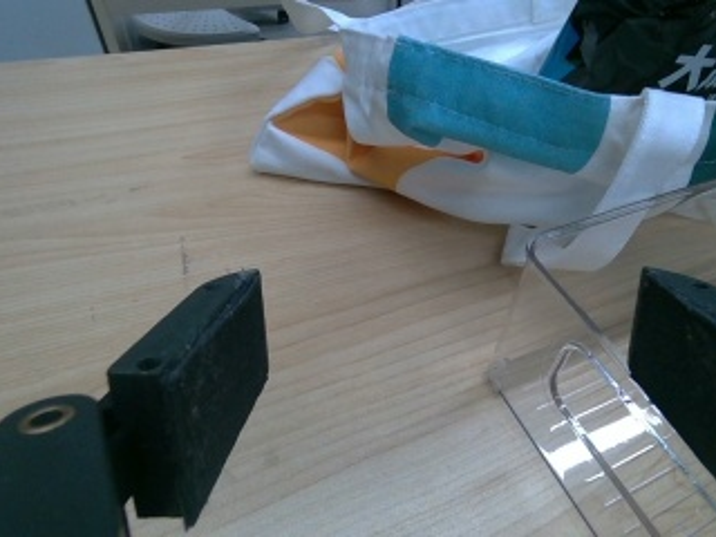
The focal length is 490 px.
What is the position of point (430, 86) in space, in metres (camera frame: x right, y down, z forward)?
(0.031, -0.076, 0.200)

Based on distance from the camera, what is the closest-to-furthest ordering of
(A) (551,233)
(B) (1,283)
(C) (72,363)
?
(A) (551,233)
(C) (72,363)
(B) (1,283)

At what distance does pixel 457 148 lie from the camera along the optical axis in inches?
8.86

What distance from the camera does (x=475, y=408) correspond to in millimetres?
206

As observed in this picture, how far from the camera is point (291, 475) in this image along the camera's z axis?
186mm

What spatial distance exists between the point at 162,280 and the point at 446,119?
0.531ft

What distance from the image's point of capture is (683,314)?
0.262 ft

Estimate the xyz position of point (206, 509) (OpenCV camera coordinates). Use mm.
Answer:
(-54, 86, 178)

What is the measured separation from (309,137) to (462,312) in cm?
14.7

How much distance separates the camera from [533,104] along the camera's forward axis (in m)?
0.186

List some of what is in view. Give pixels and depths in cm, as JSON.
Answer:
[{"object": "bag", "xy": [506, 124], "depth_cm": 19.3}]

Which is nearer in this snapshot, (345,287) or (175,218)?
(345,287)

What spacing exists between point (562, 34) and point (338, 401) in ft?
0.707

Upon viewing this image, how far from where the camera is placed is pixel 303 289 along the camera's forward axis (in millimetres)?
252

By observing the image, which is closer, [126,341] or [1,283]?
[126,341]

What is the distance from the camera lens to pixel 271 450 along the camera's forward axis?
193 millimetres

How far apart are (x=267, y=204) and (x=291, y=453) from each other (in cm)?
15.6

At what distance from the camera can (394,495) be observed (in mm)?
181
